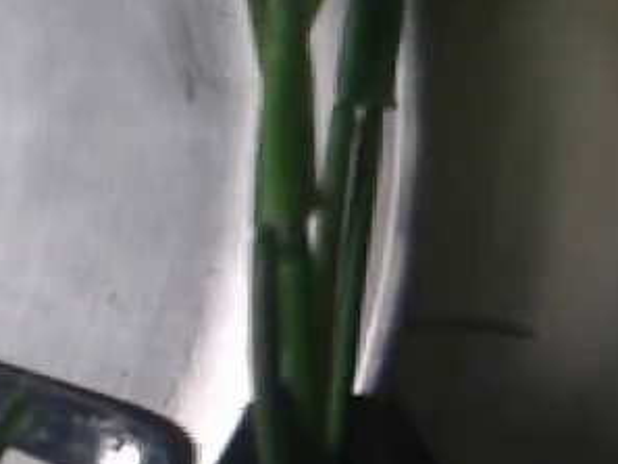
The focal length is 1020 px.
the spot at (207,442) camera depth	0.142m.
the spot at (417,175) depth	0.131m.
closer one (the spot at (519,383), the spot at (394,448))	The spot at (394,448).
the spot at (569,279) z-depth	0.135m.
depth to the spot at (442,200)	0.132m.
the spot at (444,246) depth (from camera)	0.134m.
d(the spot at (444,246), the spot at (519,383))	0.021m.
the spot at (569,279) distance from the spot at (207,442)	0.054m.
